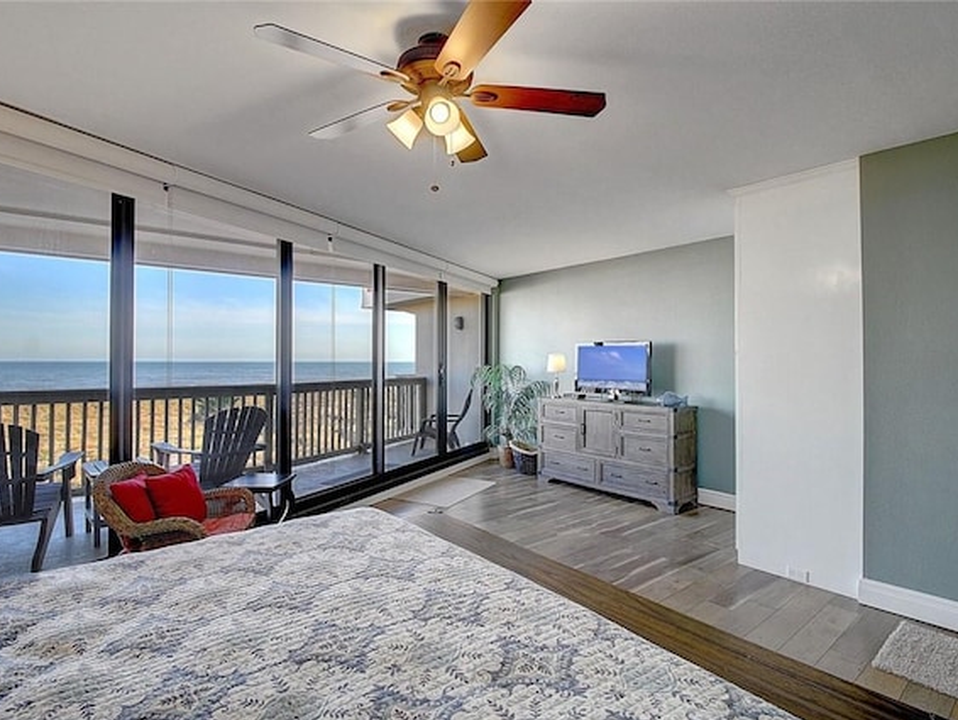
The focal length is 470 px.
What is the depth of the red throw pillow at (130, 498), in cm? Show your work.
Edge pixels: (134, 476), (146, 522)
Real size ≈ 23.1 cm
Apparent size = √((146 - 134)² + (522 - 476)²) = 48 px
Depth = focal length × real size / apparent size = 470 × 23.1 / 48 = 226.2 cm
